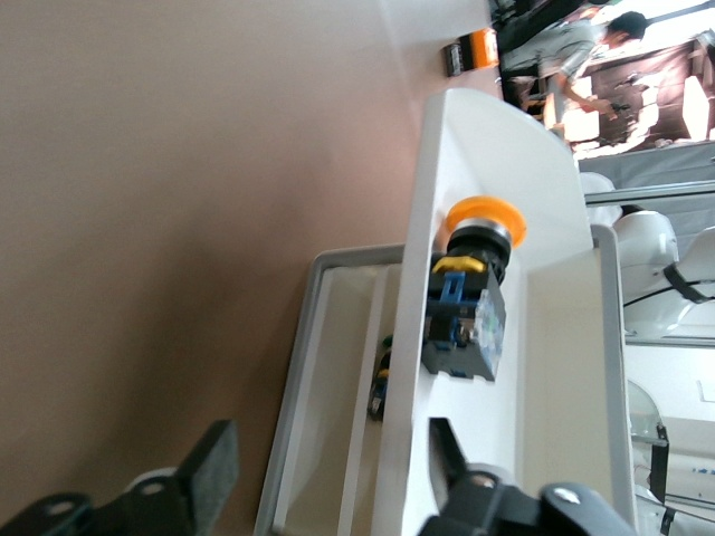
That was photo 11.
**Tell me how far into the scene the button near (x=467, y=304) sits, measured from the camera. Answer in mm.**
It's roughly 200 mm from the lens.

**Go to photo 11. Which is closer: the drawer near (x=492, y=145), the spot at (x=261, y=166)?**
the drawer near (x=492, y=145)

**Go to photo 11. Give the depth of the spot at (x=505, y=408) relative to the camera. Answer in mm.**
308 mm from the camera.

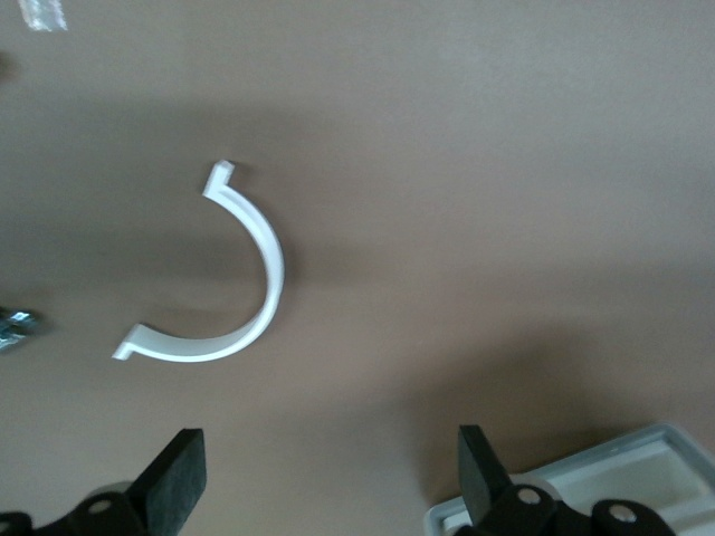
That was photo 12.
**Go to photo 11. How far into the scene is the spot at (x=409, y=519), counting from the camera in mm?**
199 mm, roughly.

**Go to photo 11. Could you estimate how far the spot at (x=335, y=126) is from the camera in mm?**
Estimated at 526 mm.

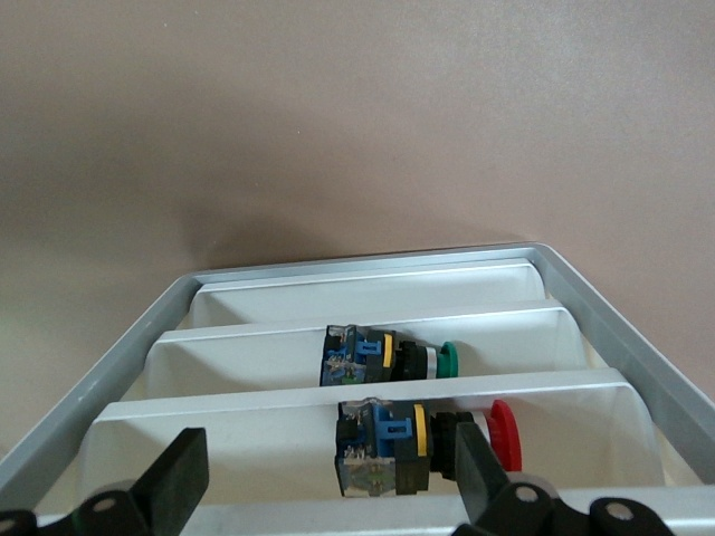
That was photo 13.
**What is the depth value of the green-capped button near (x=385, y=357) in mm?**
The camera is 238 mm from the green-capped button near (x=385, y=357).

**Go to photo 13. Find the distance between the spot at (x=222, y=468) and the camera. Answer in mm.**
The camera is 212 mm from the spot at (x=222, y=468).

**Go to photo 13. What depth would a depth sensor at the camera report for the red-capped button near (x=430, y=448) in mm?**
The red-capped button near (x=430, y=448) sits about 175 mm away.

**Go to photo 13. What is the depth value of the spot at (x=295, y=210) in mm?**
I'd estimate 325 mm.

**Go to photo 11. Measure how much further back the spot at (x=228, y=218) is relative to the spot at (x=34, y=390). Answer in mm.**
130 mm farther.

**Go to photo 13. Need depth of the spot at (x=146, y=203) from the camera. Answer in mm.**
Close to 328 mm.

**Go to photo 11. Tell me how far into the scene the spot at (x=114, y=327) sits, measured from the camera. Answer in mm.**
The depth is 282 mm.

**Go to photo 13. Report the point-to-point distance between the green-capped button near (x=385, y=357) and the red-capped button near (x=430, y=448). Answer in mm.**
About 69 mm apart.

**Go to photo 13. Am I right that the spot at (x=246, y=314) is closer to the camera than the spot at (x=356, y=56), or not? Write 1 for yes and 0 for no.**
0

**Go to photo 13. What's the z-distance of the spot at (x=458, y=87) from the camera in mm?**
Roughly 282 mm.

